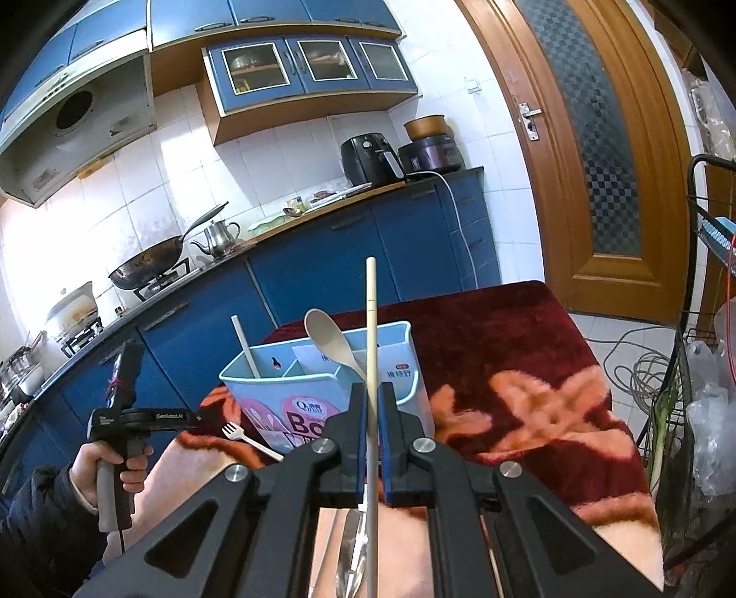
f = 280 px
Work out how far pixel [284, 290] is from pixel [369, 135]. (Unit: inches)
Around 32.9 inches, point to point.

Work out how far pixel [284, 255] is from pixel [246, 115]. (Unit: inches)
Around 26.4 inches, point to point.

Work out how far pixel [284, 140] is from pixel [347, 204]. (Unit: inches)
Around 28.2 inches, point to point.

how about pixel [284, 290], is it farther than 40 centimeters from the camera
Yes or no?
Yes

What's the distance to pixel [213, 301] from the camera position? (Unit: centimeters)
I'd say 70.5 centimeters.

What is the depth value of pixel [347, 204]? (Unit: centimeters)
Close to 84.5 centimeters.

